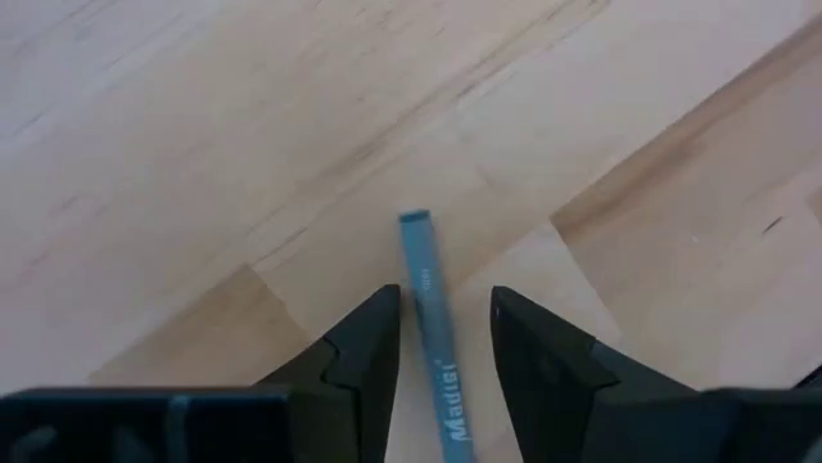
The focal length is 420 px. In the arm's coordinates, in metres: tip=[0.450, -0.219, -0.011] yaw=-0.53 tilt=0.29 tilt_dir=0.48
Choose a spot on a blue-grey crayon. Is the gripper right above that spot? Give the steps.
Blue-grey crayon: pixel (430, 327)
Going straight down, the gripper lands at: (452, 307)
Offset right in the image ≈ -0.007 m
Offset up in the image ≈ -0.004 m
Image right, in the arm's axes = (cos(yaw), sin(yaw)) = (cos(-0.53), sin(-0.53)) = (0.863, -0.506)
Image up, in the arm's axes = (-sin(yaw), cos(yaw)) = (0.506, 0.863)
Move = offset right · image right + offset up · image up = -0.007 · (0.863, -0.506) + (-0.004) · (0.506, 0.863) = (-0.008, 0.000) m
Target = tip + move = (0.450, -0.219) + (-0.008, 0.000) = (0.442, -0.219) m
Length of the move = √((-0.008)² + 0.000²) = 0.008 m
Lined up (within 0.02 m)? 0.008 < 0.02, so yes
